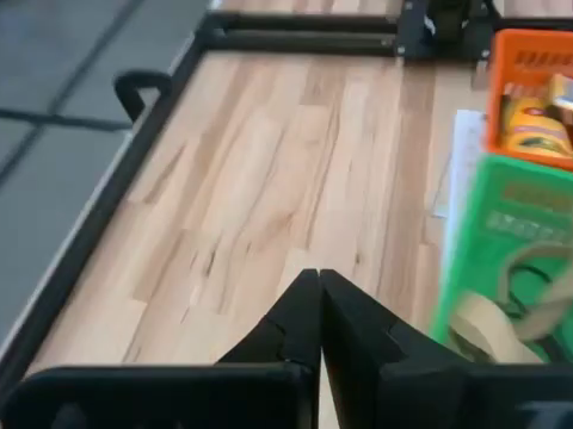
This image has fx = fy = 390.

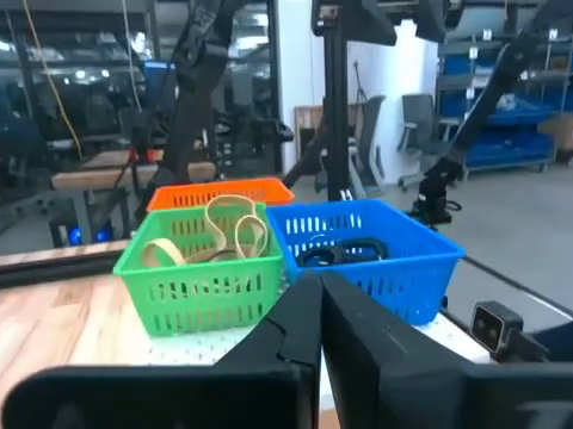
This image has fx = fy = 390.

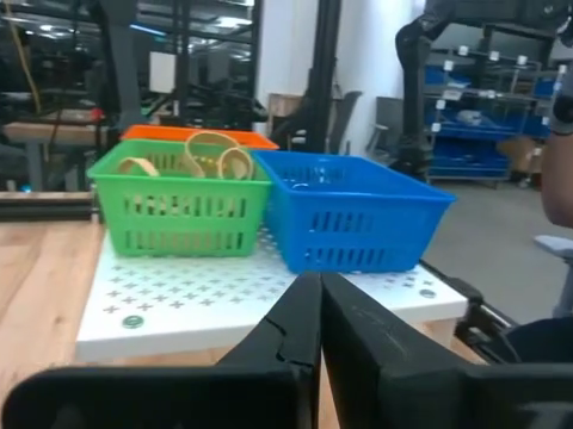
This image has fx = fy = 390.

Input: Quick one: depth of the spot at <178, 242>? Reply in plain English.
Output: Roughly 25.0 centimetres from the viewpoint.
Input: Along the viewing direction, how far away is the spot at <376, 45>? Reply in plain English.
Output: About 390.6 centimetres.
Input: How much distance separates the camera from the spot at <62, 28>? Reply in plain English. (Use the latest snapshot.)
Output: It's roughly 389.5 centimetres from the lens.
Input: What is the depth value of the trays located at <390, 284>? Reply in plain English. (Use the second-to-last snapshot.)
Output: That's 24.5 centimetres.
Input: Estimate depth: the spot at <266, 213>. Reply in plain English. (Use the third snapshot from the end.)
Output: Looks like 44.9 centimetres.
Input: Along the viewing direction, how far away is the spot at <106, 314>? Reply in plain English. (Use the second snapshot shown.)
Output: 57.5 centimetres or so.
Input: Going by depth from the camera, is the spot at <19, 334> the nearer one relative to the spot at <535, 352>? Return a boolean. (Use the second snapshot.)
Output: false
